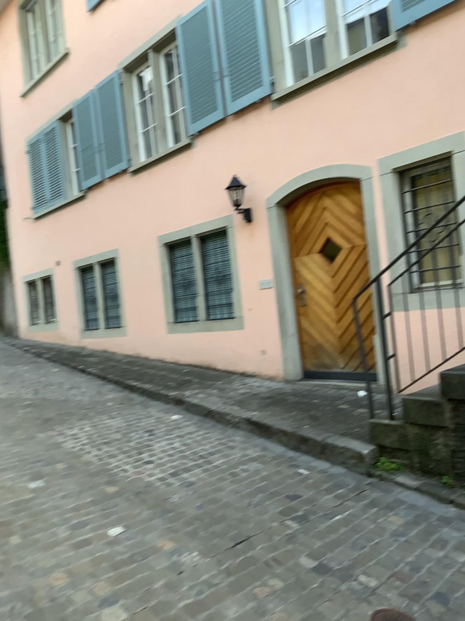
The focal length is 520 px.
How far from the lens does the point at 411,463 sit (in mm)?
3490

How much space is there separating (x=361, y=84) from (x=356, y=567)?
13.6ft

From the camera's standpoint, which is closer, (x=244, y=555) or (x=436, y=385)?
(x=244, y=555)

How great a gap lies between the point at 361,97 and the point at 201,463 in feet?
11.8

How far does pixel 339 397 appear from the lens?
4.79m

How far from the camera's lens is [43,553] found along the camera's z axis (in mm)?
2660

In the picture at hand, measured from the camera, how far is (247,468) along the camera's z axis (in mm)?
3734

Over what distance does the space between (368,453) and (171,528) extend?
1.53 m

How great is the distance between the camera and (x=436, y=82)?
14.2ft

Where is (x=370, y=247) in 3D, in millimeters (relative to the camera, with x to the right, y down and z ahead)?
(1298, -579, 4910)

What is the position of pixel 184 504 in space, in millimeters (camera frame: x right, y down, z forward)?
(-303, 1202, 3188)

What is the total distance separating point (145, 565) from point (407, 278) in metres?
3.13

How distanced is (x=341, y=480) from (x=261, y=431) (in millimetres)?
1007

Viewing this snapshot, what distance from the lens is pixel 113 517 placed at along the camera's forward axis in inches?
119

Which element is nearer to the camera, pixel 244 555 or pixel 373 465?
pixel 244 555

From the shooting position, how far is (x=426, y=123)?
14.5ft

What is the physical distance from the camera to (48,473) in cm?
366

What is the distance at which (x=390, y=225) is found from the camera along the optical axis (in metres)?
4.75

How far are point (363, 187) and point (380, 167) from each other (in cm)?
27

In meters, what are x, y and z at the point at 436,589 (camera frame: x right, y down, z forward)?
(0.92, 1.28, 2.36)
